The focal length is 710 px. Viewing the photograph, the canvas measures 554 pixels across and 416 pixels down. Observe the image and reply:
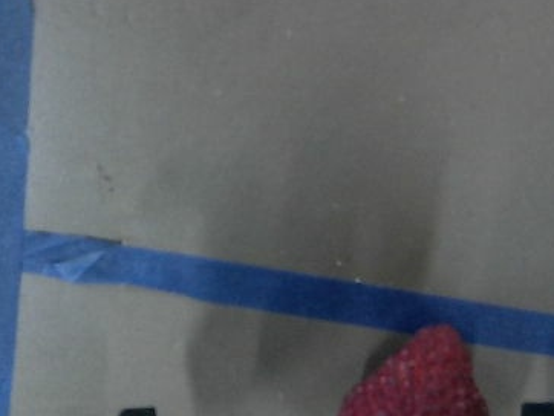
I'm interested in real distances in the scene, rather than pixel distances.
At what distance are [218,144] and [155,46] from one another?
0.02 meters

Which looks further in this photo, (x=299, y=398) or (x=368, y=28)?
(x=299, y=398)

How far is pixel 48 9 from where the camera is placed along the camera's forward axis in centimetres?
13.5

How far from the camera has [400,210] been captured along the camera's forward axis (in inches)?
5.79

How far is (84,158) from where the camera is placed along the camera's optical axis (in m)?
0.14

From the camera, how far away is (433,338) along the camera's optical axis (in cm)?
14.5

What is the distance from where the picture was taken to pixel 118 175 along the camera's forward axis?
146 mm

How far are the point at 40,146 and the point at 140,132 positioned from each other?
0.067 ft

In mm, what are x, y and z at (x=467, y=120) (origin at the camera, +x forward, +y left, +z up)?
(141, -38, 18)

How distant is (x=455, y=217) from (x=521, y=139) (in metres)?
0.02

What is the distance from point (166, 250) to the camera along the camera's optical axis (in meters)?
0.15

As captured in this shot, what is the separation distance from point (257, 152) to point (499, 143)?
49mm

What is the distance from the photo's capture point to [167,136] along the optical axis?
143 mm

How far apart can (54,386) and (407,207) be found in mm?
88

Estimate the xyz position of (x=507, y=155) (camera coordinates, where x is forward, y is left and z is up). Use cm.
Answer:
(14.3, -4.7, 1.1)

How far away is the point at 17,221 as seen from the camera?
149 millimetres

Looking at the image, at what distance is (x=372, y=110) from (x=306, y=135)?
0.01 meters

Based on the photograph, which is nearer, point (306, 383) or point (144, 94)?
point (144, 94)

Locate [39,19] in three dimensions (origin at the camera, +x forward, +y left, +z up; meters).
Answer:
(0.136, 0.046, 0.037)

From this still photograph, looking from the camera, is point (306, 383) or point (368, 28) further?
point (306, 383)

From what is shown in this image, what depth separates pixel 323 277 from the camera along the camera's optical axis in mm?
152
